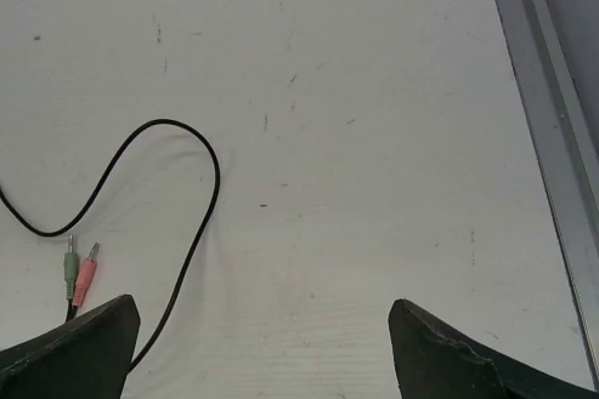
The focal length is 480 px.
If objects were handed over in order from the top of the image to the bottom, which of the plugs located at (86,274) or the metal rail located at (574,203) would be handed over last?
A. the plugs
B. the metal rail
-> A. the plugs
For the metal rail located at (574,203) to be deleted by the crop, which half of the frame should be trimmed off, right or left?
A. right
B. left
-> A. right
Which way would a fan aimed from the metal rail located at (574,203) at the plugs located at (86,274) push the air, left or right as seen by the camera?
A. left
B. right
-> A. left
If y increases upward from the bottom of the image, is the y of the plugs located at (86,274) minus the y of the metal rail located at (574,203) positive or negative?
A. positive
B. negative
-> B. negative
